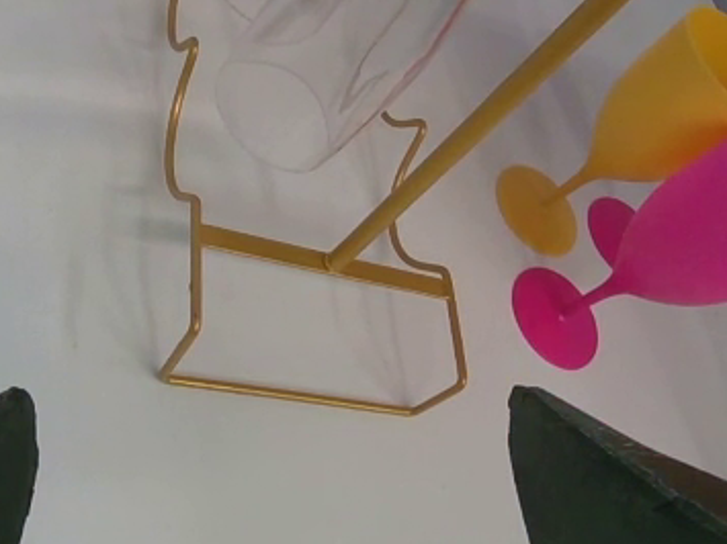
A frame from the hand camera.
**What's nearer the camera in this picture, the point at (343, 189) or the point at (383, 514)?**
point at (383, 514)

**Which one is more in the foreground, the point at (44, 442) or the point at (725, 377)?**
point at (44, 442)

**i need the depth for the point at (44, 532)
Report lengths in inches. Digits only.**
12.3

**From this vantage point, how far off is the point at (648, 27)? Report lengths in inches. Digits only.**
32.9

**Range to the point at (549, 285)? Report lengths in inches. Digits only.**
22.1

